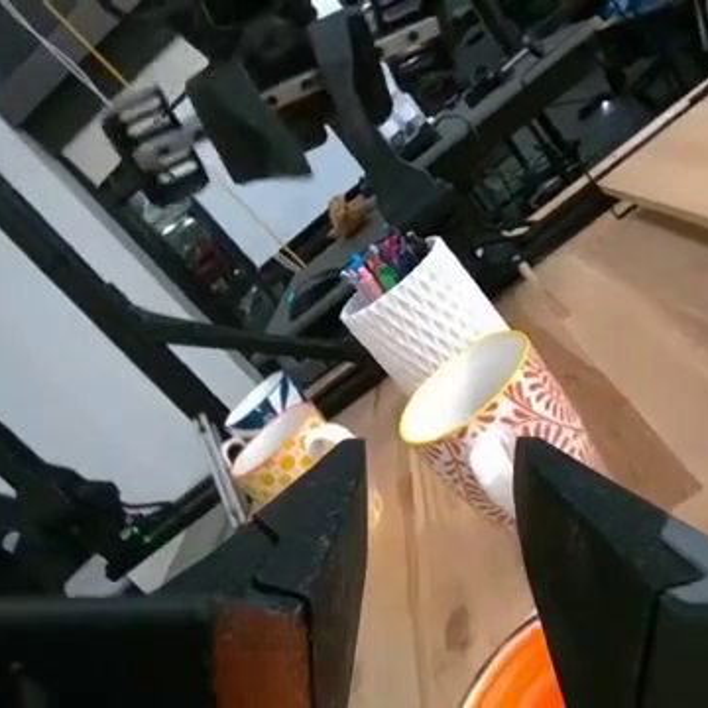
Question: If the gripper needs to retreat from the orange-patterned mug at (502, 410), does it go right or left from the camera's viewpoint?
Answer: left

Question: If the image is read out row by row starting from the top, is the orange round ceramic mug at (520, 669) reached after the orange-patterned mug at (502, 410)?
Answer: yes

